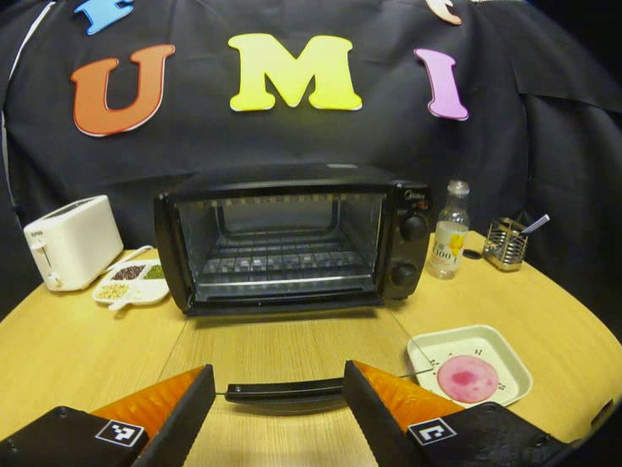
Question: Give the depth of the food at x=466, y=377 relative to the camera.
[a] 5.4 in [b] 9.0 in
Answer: [b]

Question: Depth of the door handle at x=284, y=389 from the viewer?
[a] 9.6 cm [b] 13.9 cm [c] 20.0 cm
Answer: [c]

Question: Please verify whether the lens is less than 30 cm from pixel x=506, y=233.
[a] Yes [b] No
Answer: [b]

